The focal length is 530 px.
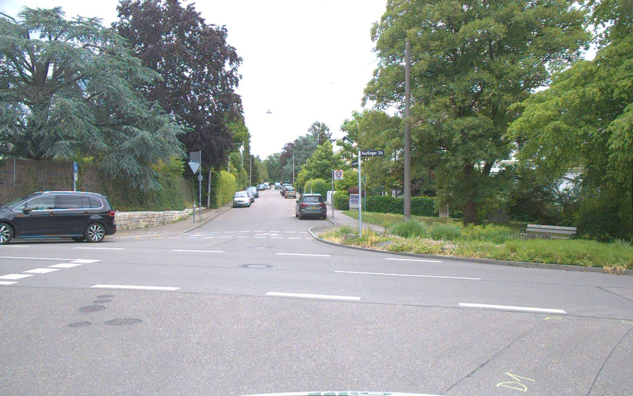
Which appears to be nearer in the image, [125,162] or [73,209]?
[73,209]

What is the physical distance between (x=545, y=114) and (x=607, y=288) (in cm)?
878

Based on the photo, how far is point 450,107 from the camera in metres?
29.9

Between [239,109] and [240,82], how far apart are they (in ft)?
7.20

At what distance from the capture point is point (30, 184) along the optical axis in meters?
24.4

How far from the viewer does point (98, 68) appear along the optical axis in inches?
1076

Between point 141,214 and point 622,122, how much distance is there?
22139 mm

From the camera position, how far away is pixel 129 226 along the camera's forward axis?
2696cm

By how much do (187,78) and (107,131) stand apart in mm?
21560

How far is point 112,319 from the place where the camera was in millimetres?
6439

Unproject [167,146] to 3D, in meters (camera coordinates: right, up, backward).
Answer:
(-8.83, 2.65, -30.53)

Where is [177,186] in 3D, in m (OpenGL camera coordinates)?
(-10.48, 0.59, -38.64)

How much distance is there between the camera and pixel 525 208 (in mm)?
34407

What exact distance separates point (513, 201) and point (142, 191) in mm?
22609

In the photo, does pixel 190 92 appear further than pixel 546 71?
Yes

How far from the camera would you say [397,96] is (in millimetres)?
30324

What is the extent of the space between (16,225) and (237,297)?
1175 centimetres

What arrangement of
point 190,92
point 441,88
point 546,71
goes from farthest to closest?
point 190,92, point 441,88, point 546,71

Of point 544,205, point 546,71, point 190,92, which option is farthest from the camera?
point 190,92

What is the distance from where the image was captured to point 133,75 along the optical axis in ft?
96.1

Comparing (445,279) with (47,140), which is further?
(47,140)

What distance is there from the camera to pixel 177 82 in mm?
42302

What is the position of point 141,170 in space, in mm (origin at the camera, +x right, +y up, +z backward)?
(-9268, 1195, -27395)
